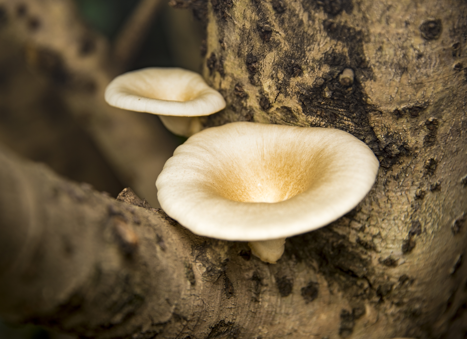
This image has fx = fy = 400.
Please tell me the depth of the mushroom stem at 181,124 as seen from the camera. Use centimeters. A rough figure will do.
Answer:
15 cm.
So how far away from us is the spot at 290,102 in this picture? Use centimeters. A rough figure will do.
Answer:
13 cm.
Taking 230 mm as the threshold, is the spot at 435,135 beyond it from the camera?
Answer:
No.
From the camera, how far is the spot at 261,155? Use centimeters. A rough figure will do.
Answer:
13 cm.
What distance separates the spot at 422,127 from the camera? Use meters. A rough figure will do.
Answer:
0.12 m.
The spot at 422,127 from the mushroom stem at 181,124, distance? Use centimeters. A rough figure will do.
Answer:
8 cm.
